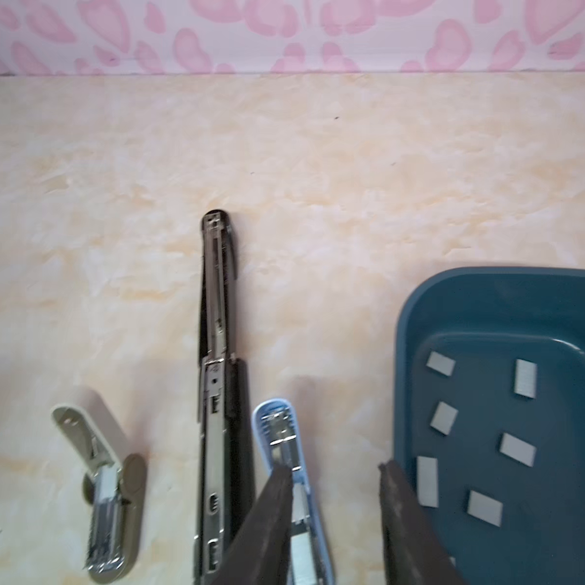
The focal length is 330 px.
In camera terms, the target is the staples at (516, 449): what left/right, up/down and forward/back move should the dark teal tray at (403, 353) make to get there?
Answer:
Right: 7.9cm; down: 6.3cm; forward: 2.6cm
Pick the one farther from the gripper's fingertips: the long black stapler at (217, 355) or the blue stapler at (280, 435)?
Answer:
The long black stapler
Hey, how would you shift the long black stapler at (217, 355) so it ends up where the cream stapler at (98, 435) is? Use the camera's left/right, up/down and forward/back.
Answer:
Left: 5.7cm; down: 3.8cm; back: 4.2cm
